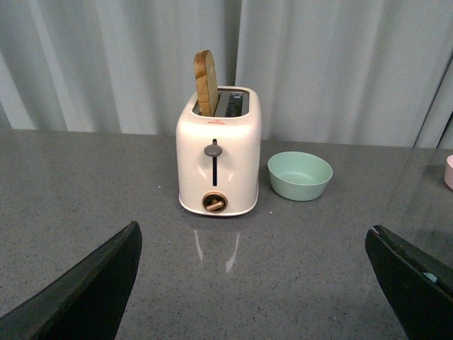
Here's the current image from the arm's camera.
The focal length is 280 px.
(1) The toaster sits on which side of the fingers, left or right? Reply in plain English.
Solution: Easy: left.
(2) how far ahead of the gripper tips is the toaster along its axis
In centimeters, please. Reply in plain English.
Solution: Roughly 26.7 centimeters ahead of the tips.
